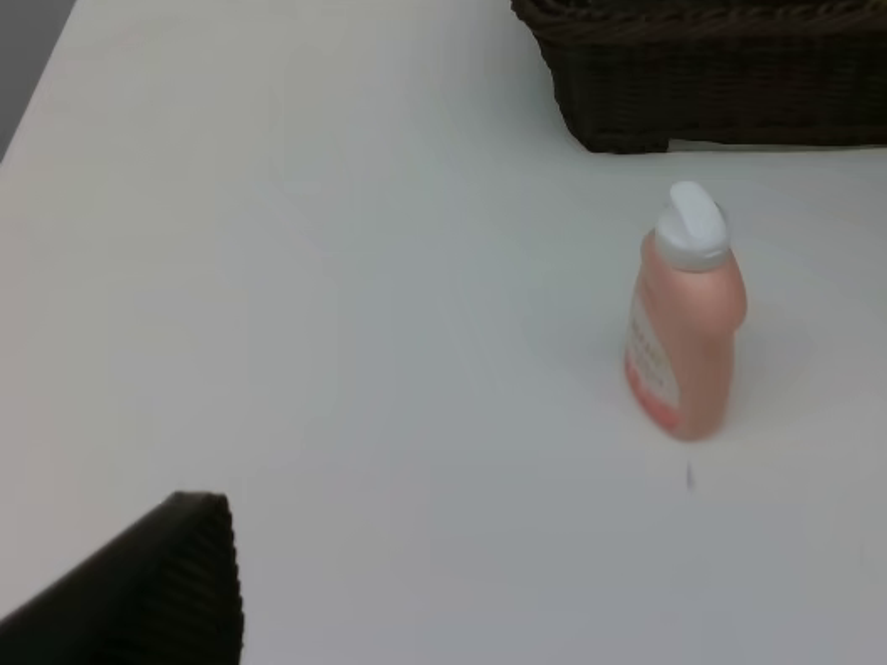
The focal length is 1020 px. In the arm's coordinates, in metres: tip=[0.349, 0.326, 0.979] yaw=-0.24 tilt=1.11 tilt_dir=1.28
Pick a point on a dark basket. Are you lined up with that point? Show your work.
Dark basket: at (756, 61)
Where the gripper would land if lowered vertically: below the picture
Gap right in the picture ≈ 0.116 m
Gap up in the picture ≈ 0.330 m
Picture right, in the arm's axes = (cos(yaw), sin(yaw)) = (cos(-0.24), sin(-0.24)) = (0.971, -0.238)
Picture up, in the arm's axes = (-sin(yaw), cos(yaw)) = (0.238, 0.971)
Move = gap right · picture right + gap up · picture up = 0.116 · (0.971, -0.238) + 0.330 · (0.238, 0.971) = (0.191, 0.293) m
Target = tip + move = (0.349, 0.326) + (0.191, 0.293) = (0.540, 0.619) m
Distance to move = √(0.191² + 0.293²) = 0.350 m
Lined up (within 0.02 m)? 0.350 ≥ 0.02, so no
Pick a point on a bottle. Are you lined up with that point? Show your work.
Bottle: at (687, 314)
Where the gripper would land if lowered vertically: below the picture
Gap right in the picture ≈ 0.064 m
Gap up in the picture ≈ 0.167 m
Picture right, in the arm's axes = (cos(yaw), sin(yaw)) = (cos(-0.24), sin(-0.24)) = (0.971, -0.238)
Picture up, in the arm's axes = (-sin(yaw), cos(yaw)) = (0.238, 0.971)
Move = gap right · picture right + gap up · picture up = 0.064 · (0.971, -0.238) + 0.167 · (0.238, 0.971) = (0.102, 0.147) m
Target = tip + move = (0.349, 0.326) + (0.102, 0.147) = (0.451, 0.473) m
Distance to move = √(0.102² + 0.147²) = 0.179 m
Lined up (within 0.02 m)? 0.179 ≥ 0.02, so no
